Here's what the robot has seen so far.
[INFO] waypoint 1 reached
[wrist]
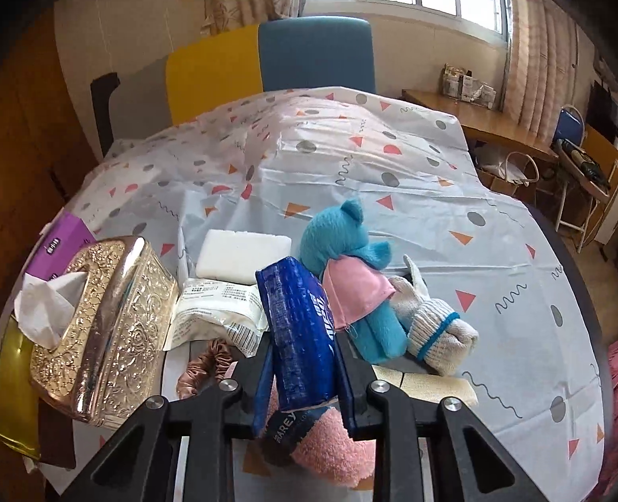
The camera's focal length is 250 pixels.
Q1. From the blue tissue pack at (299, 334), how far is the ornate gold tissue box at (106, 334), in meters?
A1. 0.146 meters

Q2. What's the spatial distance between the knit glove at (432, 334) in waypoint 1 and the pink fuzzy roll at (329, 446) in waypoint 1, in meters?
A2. 0.110 meters

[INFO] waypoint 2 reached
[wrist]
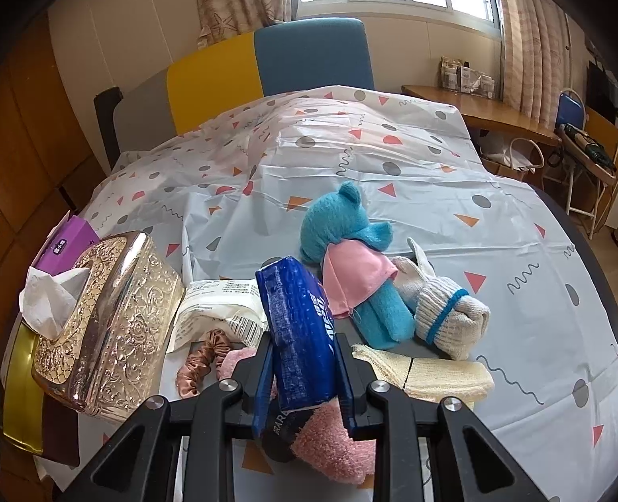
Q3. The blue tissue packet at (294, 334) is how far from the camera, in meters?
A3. 0.100 meters

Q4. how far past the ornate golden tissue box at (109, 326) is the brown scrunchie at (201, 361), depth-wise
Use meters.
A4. 0.051 meters

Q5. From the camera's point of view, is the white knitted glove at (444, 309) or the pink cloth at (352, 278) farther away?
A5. the pink cloth

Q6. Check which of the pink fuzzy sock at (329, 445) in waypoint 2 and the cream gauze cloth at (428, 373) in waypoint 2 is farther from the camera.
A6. the cream gauze cloth

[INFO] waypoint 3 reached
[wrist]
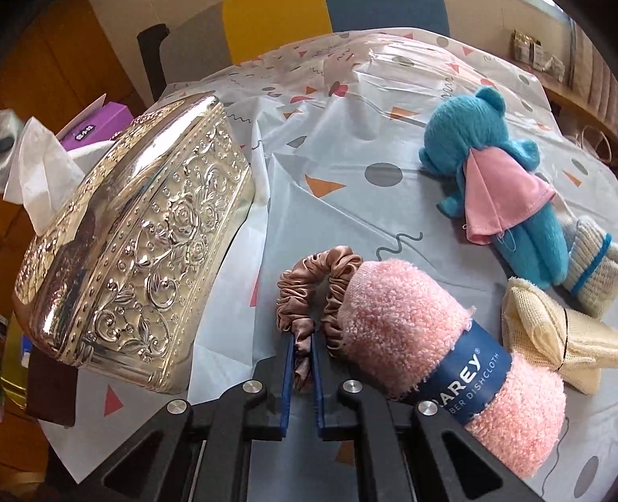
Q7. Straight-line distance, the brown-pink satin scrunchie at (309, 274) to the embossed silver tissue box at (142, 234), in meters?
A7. 0.084 meters

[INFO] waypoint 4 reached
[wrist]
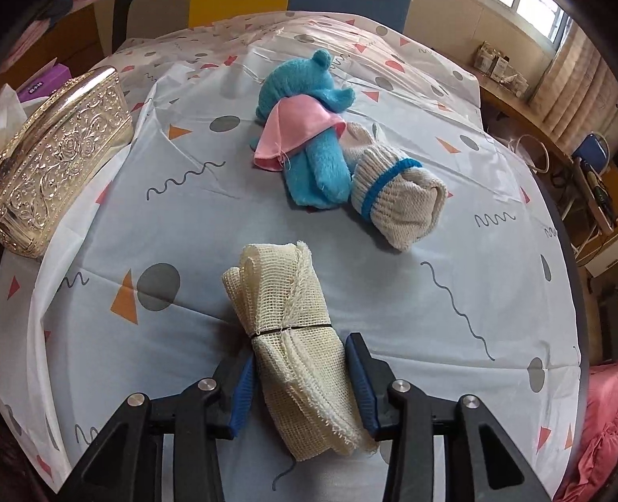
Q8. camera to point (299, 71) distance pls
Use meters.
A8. 0.160 meters

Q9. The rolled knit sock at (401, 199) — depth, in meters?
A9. 0.128 meters

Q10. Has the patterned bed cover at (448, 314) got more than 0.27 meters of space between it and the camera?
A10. no

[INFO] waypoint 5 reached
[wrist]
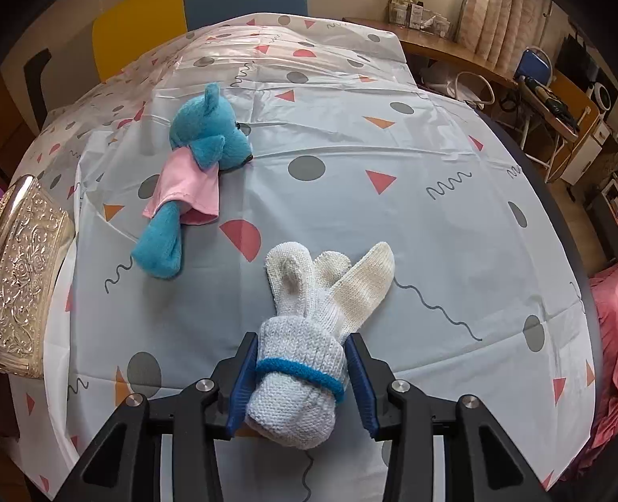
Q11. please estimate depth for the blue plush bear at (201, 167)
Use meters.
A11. 0.153 meters

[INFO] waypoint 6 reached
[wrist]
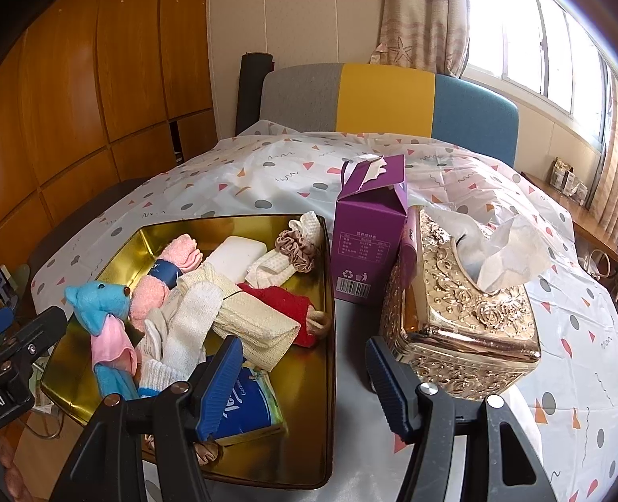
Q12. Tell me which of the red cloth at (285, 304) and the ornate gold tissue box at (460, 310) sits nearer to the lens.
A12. the ornate gold tissue box

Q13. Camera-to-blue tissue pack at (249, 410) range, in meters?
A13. 0.139 meters

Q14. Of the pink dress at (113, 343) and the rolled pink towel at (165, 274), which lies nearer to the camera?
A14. the pink dress

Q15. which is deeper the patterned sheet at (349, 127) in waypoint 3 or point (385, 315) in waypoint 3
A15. the patterned sheet at (349, 127) in waypoint 3

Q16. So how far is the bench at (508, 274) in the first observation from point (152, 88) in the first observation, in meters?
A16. 1.198 meters

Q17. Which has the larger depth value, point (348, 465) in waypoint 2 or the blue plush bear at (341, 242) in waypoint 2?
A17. the blue plush bear at (341, 242) in waypoint 2

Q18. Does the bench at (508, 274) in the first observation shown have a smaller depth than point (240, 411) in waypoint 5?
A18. no

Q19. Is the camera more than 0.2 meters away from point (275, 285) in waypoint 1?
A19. no

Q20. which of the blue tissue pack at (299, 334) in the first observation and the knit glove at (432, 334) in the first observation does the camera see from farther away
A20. the knit glove

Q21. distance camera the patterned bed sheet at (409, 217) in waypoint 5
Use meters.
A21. 0.176 meters

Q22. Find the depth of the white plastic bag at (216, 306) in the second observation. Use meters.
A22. 0.189 meters

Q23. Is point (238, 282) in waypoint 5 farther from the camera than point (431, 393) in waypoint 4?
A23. yes

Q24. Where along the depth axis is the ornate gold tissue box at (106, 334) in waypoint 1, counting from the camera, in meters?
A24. 0.123 meters

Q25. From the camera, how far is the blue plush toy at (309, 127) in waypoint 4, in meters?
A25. 0.152 meters

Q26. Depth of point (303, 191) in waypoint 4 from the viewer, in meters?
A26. 0.153 meters

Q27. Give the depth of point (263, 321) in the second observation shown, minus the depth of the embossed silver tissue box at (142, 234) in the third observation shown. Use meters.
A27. 0.112 meters

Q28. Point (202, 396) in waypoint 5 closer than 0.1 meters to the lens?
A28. yes

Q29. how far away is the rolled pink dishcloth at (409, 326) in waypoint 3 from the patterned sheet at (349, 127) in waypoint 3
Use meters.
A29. 0.205 meters

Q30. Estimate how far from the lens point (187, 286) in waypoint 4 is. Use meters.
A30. 0.129 meters

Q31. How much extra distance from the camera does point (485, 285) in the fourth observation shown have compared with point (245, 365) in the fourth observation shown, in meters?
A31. 0.069 meters

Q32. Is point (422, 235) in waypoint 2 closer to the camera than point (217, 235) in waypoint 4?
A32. no

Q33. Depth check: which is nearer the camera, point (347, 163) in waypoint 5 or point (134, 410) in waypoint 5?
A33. point (134, 410) in waypoint 5

